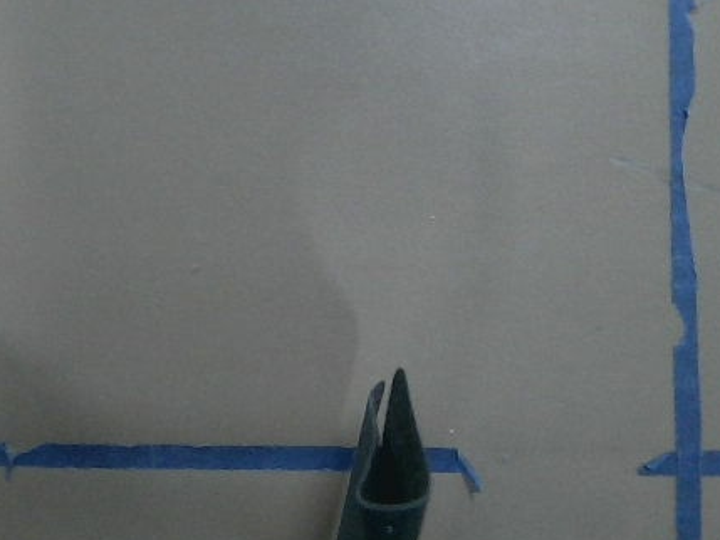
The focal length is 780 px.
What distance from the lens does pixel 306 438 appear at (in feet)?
1.028

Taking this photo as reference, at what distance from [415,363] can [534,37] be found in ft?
0.462

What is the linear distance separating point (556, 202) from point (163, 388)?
0.578 ft

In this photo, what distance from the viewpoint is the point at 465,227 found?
320 mm

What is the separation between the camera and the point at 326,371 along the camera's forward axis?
1.025 ft

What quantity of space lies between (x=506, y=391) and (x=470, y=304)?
0.126 feet

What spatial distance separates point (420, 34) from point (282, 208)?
0.091 m

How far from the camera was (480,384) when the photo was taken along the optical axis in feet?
1.054

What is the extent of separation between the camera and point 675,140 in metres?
0.310

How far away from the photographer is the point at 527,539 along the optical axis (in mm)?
326

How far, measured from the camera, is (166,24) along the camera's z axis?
0.305 m

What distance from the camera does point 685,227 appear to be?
0.311 meters

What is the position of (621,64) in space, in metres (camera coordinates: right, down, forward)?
(0.105, -0.082, 0.314)

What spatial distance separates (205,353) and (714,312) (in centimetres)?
20.5

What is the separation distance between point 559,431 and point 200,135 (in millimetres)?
189

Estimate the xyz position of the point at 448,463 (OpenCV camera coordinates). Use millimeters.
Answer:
(36, 79, 323)

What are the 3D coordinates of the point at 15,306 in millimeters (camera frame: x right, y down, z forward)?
(-140, 15, 310)

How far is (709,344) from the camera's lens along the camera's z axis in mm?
322
